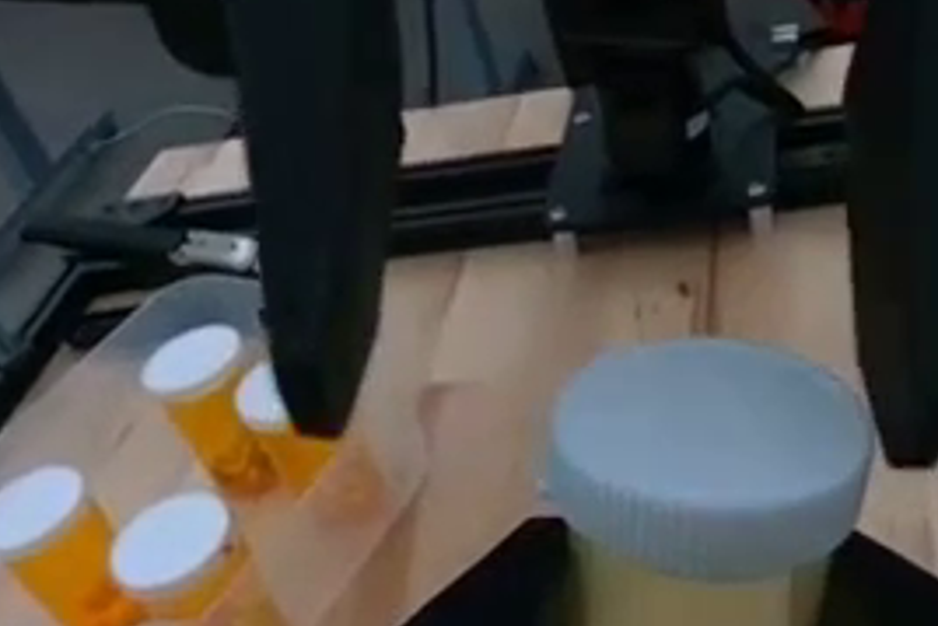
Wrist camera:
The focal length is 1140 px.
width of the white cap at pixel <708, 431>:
0.025 m
